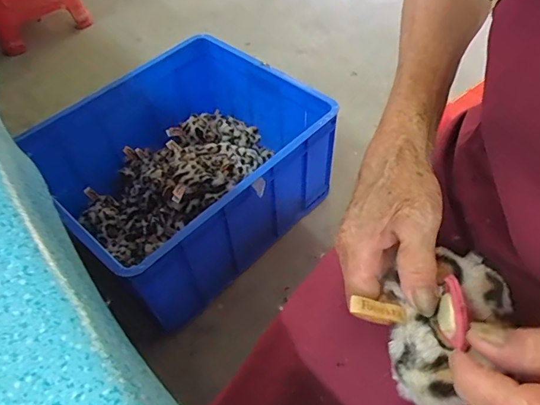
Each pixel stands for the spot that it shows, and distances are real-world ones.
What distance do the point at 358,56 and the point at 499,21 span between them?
1341mm

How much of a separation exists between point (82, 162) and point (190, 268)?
0.417 metres

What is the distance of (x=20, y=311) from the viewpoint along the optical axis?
16.6 cm

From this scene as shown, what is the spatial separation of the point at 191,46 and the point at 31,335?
104.2cm

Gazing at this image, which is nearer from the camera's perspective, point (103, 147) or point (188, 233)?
point (188, 233)

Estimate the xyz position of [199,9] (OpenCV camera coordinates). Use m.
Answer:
(-0.295, -0.808, 1.820)

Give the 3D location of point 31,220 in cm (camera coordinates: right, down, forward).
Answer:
(-11.0, 0.9, 19.9)

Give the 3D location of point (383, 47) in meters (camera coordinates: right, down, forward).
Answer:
(0.394, -0.539, 1.483)

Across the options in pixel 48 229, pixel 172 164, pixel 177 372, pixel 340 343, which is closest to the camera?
pixel 48 229

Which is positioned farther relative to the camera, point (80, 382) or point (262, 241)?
point (262, 241)

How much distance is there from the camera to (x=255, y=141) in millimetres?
1168

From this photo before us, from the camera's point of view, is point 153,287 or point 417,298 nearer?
point 417,298

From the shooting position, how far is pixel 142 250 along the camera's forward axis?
101.0cm

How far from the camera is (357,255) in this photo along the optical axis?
0.820 ft

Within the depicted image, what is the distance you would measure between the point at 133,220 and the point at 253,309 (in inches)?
14.51

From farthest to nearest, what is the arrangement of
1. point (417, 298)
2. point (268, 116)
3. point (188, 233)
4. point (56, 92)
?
point (56, 92) → point (268, 116) → point (188, 233) → point (417, 298)

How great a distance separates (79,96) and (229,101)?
0.698 meters

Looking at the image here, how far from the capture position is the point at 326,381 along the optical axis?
283mm

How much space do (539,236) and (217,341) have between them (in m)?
0.813

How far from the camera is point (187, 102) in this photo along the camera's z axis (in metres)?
1.166

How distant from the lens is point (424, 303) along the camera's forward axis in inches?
9.56

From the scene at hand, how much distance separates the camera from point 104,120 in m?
1.022

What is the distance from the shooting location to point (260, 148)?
1.173 meters
